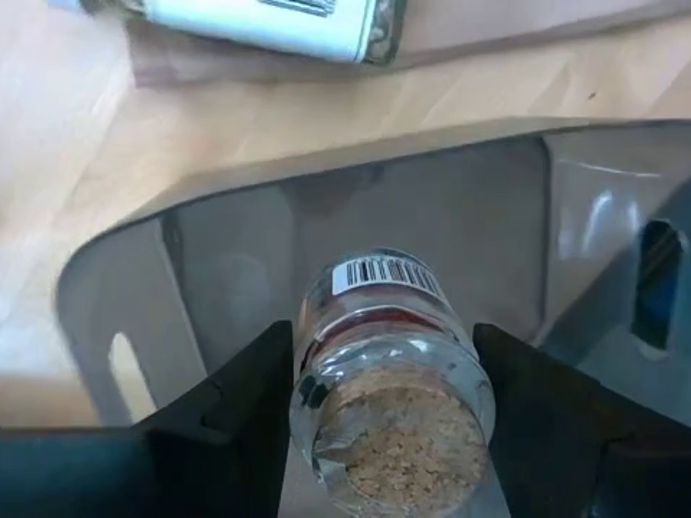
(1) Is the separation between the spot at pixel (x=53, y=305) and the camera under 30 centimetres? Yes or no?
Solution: yes
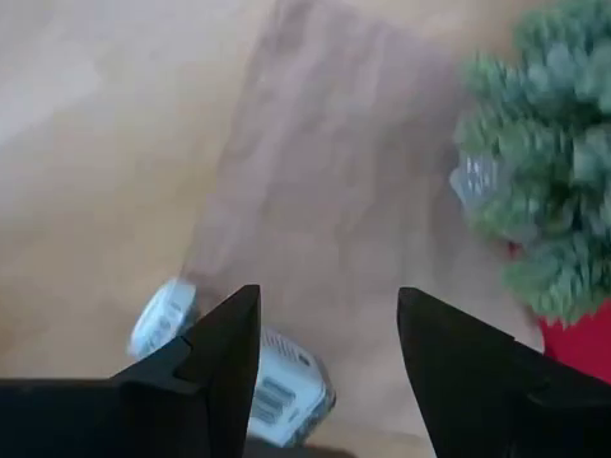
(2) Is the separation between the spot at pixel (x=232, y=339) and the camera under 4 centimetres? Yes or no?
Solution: no
